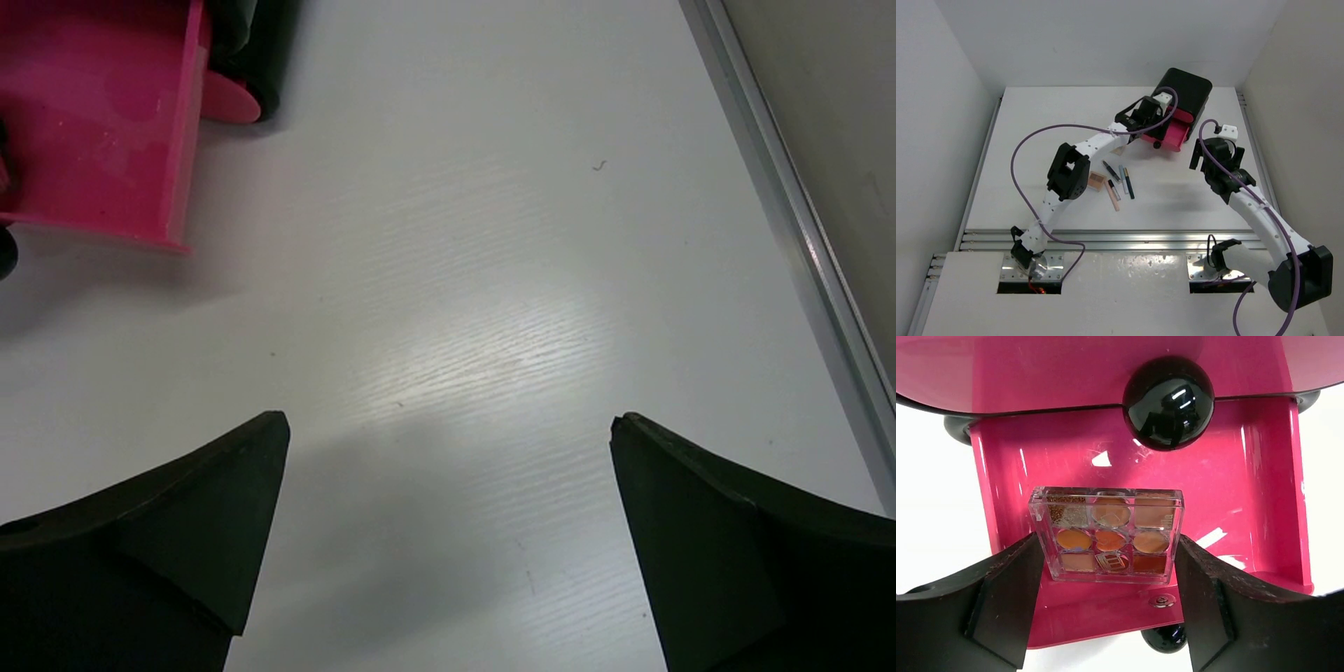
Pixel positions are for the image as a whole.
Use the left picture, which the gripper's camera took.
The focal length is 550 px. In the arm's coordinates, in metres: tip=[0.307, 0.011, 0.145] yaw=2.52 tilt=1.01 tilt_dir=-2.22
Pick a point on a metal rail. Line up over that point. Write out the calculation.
Metal rail: pixel (799, 211)
Where the gripper would land: (436, 426)
Error right in the picture ~ 0.237 m
Error up in the picture ~ 0.138 m
Picture right, in the arm's axes = (cos(yaw), sin(yaw)) = (cos(2.52), sin(2.52)) = (-0.813, 0.582)
Picture up, in the arm's axes = (-sin(yaw), cos(yaw)) = (-0.582, -0.813)
Move = error right * picture right + error up * picture up = 0.237 * (-0.813, 0.582) + 0.138 * (-0.582, -0.813) = (-0.273, 0.026) m
Target = tip + move = (0.307, 0.011) + (-0.273, 0.026) = (0.034, 0.037) m
Distance to move = sqrt((-0.273)**2 + 0.026**2) = 0.274 m
Lined up already (within 0.02 m)? 0.274 >= 0.02, so no
